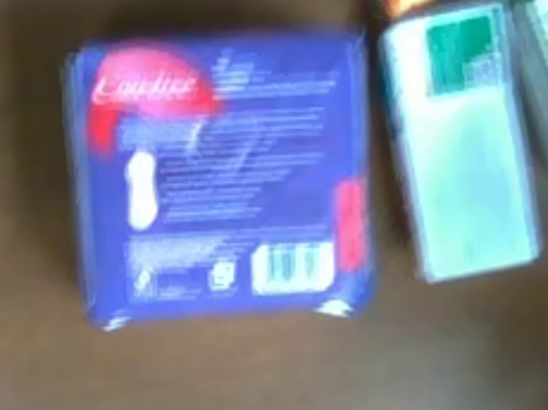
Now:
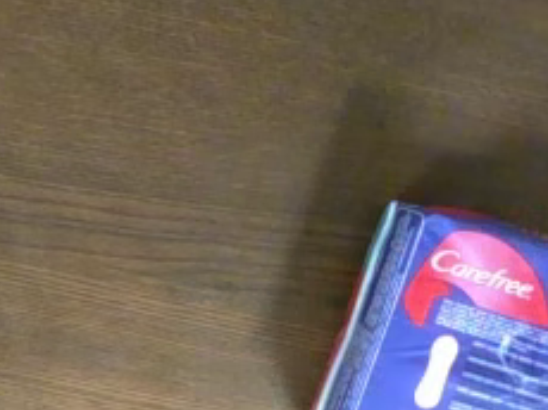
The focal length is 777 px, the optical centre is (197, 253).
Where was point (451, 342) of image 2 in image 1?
[143, 158]
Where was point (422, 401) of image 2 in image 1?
[140, 222]
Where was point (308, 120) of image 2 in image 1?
out of view
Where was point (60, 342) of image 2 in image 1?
out of view
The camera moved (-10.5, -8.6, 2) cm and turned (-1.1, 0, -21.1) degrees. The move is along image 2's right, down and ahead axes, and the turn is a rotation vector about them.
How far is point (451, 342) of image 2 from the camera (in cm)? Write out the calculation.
Same point in image 1: (143, 158)
Lens distortion: small
Corrected for the turn = (143, 158) rotated by (1.1, 0, 21.1) degrees = (183, 130)
Shift in x = 183 - 451 = -268 px
Pixels from centre = 183 - 197 = -14 px
Depth = (focal length × move right - pixels from centre × move ahead) / shift = (777 × (-10.5) - (-14) × 2) / (-268) = (-8158.5 - (-28)) / (-268) = -8130.5 / (-268) = 30.3 cm
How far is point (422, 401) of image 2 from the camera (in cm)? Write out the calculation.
Same point in image 1: (140, 222)
Lens distortion: small
Corrected for the turn = (140, 222) rotated by (1.1, 0, 21.1) degrees = (158, 189)
Shift in x = 158 - 422 = -264 px
Pixels from centre = 158 - 197 = -39 px
Depth = (focal length × move right - pixels from centre × move ahead) / shift = (777 × (-10.5) - (-39) × 2) / (-264) = (-8158.5 - (-78)) / (-264) = -8080.5 / (-264) = 30.6 cm
